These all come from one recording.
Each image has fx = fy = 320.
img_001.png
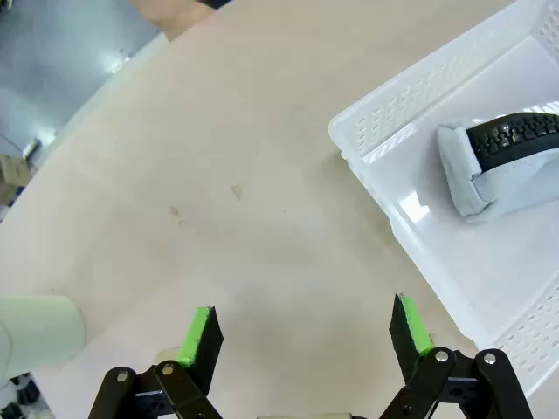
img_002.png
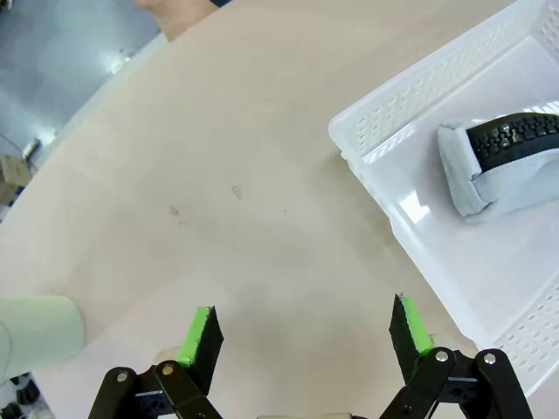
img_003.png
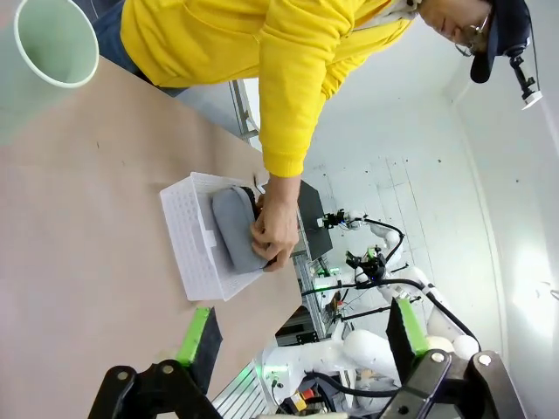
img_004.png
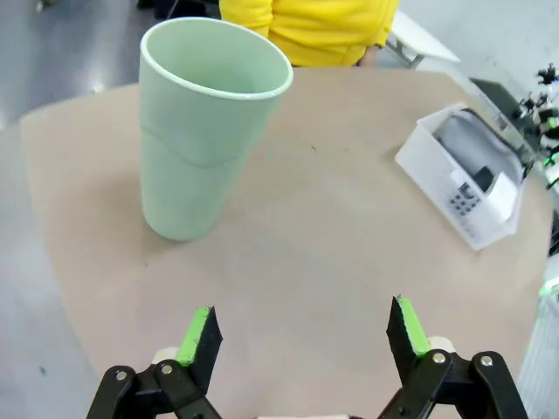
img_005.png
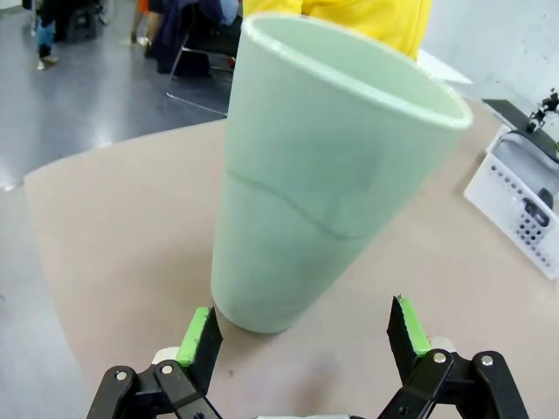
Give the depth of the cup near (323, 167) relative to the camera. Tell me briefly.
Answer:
8.9 cm from the camera.
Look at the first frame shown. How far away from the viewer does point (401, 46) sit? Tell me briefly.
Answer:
That's 25.2 cm.
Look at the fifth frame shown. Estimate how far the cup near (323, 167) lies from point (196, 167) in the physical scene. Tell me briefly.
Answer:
That's roughly 21.1 cm.
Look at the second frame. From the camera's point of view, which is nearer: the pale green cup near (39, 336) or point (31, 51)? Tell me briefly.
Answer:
The pale green cup near (39, 336) is closer to the camera.
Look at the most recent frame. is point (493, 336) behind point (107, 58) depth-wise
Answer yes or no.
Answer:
No.
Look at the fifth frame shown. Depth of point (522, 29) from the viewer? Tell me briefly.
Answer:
About 207.2 cm from the camera.
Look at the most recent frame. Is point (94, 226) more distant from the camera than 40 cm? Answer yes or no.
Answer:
No.
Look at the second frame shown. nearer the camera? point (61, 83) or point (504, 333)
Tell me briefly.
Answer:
Point (504, 333).
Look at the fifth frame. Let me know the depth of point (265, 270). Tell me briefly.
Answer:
Looks like 13.3 cm.
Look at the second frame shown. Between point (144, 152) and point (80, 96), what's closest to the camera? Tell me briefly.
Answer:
It's point (144, 152).
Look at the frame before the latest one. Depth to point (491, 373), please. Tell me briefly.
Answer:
I'd say 7.5 cm.
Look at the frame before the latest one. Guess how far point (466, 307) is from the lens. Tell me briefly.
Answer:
About 35.0 cm from the camera.
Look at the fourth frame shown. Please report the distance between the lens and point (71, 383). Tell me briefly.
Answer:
It's 18.4 cm away.
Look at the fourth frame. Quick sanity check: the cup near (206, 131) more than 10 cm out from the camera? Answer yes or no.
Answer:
Yes.
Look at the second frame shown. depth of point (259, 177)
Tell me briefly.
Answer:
Maybe 26.0 cm.
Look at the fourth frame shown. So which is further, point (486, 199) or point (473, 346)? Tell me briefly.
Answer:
Looks like point (486, 199).
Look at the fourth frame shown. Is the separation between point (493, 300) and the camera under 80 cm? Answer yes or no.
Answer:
Yes.
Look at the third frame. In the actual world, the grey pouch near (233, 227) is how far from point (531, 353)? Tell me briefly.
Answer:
I get 345.6 cm.
